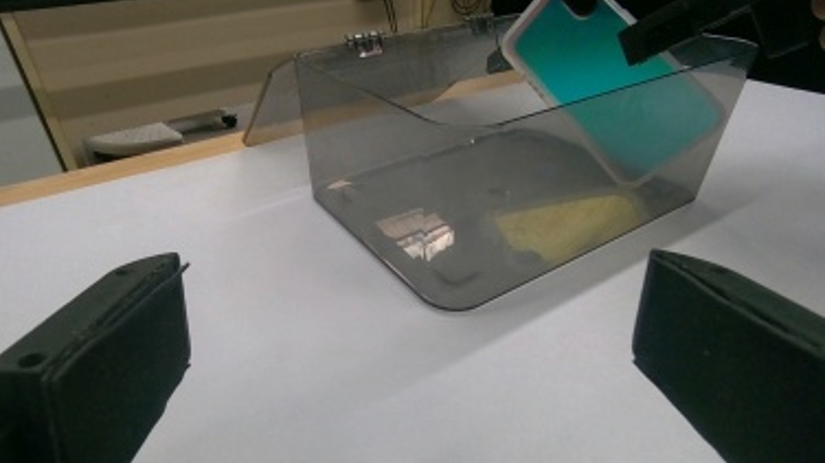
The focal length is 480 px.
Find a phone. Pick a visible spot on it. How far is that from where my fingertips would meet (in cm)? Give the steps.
Where the fingertips would meet: at (401, 273), depth ≈ 11.4 cm
Phone: at (562, 44), depth ≈ 31.8 cm
Forward = object depth - fingertip depth = 31.8 - 11.4 = 20.4 cm
Right of the fingertips ≈ 12.6 cm
Down from the fingertips ≈ -14.0 cm
Total distance = √(forward² + right² + down²) = √(20.4² + 12.6² + (-14.0)²) = 27.8 cm
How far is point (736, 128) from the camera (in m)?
0.42
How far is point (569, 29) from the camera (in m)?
0.32
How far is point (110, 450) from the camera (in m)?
0.07
